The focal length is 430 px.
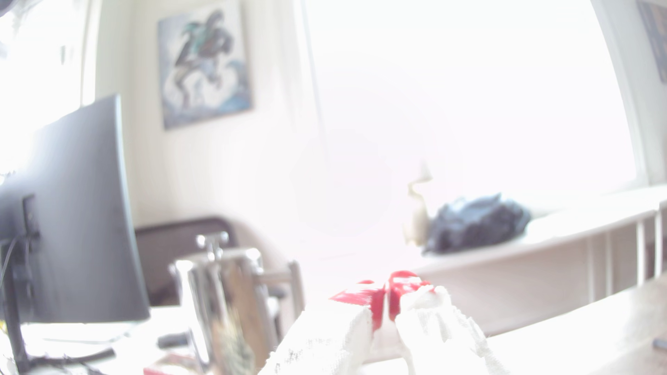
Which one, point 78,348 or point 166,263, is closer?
point 78,348

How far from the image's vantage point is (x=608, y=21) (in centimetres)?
123.4

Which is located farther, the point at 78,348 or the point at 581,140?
the point at 581,140

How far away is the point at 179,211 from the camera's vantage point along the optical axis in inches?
48.09

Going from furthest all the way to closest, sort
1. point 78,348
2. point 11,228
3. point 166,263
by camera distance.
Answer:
point 166,263
point 78,348
point 11,228

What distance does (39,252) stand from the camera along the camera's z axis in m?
0.561

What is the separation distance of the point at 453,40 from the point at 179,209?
0.997 m

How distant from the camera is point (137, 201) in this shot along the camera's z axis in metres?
1.216

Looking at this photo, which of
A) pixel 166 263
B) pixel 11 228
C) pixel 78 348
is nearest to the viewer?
pixel 11 228

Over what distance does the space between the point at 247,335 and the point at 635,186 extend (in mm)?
1508

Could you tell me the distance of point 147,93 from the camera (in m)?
1.192

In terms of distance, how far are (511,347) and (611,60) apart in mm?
1276

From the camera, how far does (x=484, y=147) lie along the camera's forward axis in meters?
1.263

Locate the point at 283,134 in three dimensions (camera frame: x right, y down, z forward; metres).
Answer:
(-0.193, -0.179, 1.224)

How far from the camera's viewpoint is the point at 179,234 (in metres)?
1.120

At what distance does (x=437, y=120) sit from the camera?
4.097ft

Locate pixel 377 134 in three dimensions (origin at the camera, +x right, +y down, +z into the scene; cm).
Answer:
(7.8, -18.0, 123.9)

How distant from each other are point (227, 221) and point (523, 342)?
898 mm

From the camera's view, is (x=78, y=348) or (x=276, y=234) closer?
(x=78, y=348)

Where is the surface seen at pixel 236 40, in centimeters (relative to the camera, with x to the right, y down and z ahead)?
(-34.8, -47.8, 119.3)

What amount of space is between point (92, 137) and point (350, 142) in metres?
0.796

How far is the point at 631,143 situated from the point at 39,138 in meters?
1.781

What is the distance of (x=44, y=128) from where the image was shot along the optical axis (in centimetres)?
54.9
